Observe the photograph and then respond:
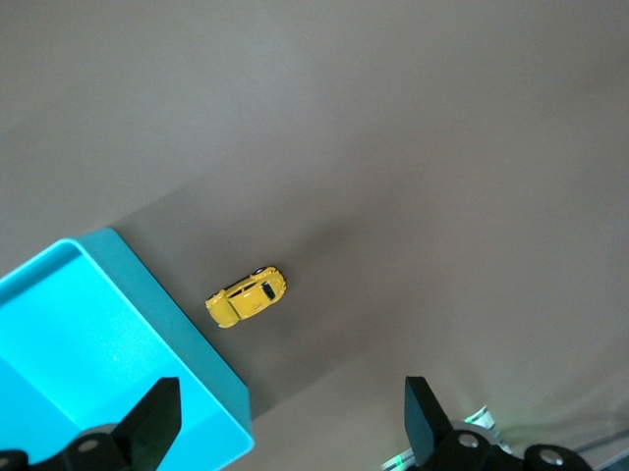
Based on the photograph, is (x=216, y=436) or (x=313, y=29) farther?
(x=216, y=436)

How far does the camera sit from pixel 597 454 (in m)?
0.676

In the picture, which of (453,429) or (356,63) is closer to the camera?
(453,429)

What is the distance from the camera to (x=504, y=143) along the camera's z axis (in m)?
0.505

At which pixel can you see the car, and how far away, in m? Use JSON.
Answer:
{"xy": [247, 296], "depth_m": 0.478}

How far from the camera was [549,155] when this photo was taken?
51.8 cm

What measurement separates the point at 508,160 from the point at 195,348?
476mm

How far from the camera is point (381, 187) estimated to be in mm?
499

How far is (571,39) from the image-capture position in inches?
18.95

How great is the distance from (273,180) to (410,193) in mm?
181

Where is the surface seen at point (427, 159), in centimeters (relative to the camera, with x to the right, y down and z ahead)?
(14.3, -10.5, 49.7)

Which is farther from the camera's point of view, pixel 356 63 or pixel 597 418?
pixel 597 418

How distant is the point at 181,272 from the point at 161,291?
0.034 m

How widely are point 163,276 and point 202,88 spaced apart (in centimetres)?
23.8

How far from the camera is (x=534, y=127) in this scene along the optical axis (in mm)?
504

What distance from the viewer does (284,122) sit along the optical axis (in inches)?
18.17

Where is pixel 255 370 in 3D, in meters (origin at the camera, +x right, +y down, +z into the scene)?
(-0.090, 0.187, 0.544)

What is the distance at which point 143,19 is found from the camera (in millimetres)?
414
